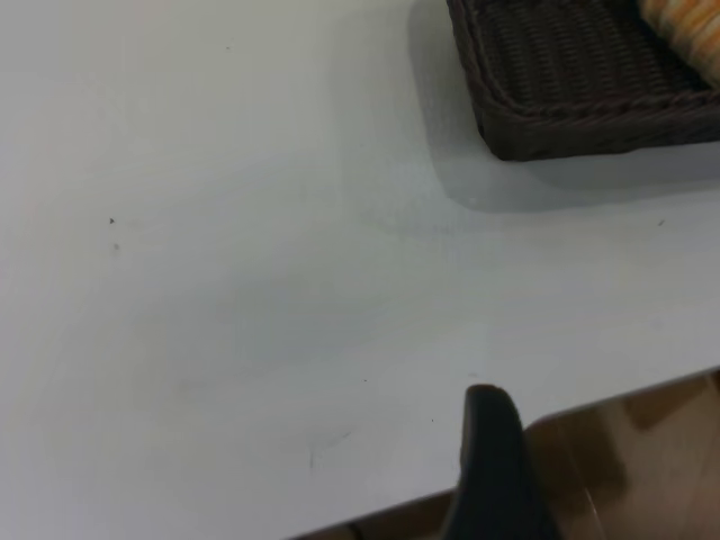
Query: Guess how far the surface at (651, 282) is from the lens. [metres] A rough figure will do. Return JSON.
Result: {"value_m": 0.45}
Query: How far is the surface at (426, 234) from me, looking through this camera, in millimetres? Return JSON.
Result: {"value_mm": 465}
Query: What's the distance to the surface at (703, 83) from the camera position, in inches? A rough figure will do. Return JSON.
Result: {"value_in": 20}
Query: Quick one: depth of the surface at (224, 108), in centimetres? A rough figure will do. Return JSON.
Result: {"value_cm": 51}
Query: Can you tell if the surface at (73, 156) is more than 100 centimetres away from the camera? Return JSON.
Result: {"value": false}
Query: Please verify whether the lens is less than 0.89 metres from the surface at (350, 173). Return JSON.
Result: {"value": true}
